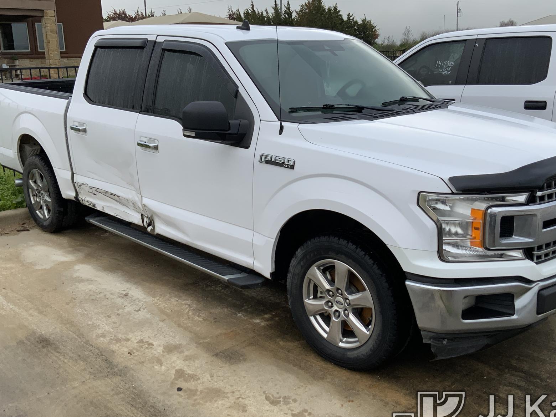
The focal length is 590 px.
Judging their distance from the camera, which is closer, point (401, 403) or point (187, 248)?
point (401, 403)

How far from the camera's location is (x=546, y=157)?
3.03 m

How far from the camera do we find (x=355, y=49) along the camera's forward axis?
181 inches

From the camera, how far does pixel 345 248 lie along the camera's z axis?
322 cm

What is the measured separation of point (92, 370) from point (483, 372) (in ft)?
7.71

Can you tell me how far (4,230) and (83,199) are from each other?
1.60 m

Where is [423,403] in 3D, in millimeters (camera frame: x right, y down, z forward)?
(797, 1068, 3190)

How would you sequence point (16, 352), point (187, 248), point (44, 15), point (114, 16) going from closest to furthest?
point (16, 352), point (187, 248), point (44, 15), point (114, 16)

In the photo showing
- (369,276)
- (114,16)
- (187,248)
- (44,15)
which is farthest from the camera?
(114,16)

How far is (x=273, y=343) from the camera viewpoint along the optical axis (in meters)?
3.88

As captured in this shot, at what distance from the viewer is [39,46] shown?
30.4 meters

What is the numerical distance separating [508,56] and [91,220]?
4806mm

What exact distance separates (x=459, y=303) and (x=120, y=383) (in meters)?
1.99

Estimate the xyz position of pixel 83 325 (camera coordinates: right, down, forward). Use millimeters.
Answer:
(-1366, 824, 4200)

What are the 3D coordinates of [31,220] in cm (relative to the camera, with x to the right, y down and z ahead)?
(-282, 14, 682)

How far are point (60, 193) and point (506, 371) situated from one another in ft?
14.6

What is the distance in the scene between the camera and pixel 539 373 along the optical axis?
3.42m

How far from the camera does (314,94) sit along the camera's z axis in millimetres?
3887

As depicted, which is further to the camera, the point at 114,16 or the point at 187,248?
the point at 114,16

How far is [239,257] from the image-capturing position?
3.95m

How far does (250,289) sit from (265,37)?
1.96m

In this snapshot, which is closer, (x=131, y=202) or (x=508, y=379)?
(x=508, y=379)

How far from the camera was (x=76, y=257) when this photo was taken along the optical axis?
5576 millimetres
